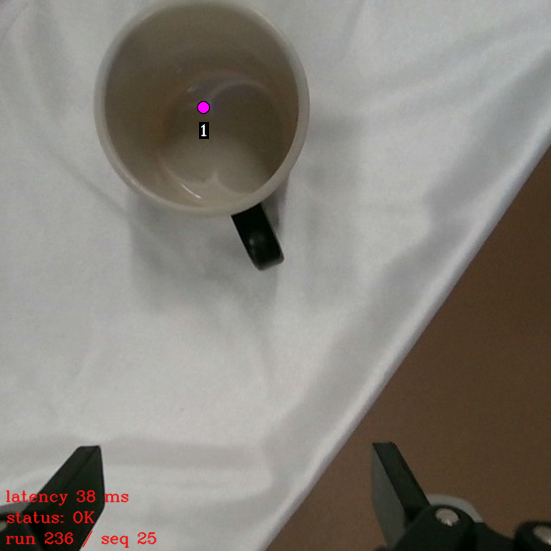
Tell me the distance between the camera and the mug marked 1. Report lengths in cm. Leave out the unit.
28.0
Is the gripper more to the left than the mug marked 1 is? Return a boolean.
false
